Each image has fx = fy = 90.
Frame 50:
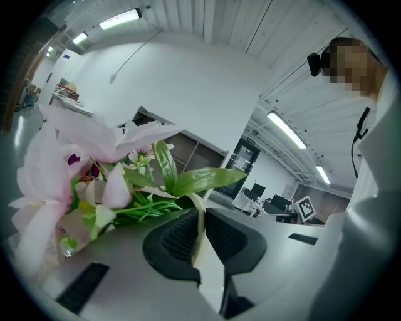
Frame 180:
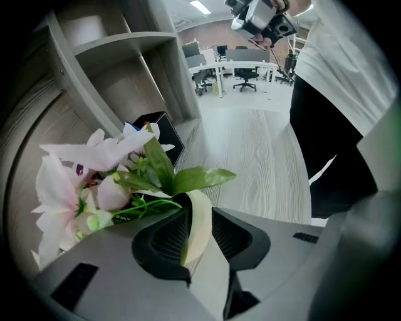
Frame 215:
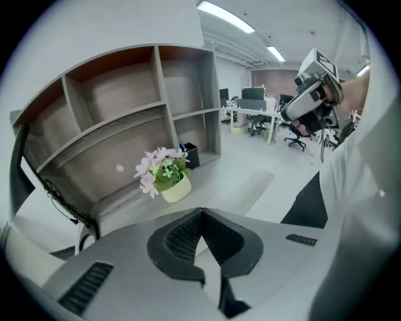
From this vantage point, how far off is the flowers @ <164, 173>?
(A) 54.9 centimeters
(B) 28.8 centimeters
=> B
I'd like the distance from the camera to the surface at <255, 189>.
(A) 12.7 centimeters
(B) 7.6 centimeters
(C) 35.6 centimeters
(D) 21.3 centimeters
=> C
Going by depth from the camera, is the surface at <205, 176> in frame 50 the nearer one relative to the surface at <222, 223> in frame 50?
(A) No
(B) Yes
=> A
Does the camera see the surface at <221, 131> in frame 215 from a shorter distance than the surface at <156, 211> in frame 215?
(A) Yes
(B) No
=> B
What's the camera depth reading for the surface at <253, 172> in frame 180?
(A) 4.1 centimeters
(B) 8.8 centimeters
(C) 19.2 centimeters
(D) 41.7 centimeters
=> C
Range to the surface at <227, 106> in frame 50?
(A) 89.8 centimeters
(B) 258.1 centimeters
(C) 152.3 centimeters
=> A
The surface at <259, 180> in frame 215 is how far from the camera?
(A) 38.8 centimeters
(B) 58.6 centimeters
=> A
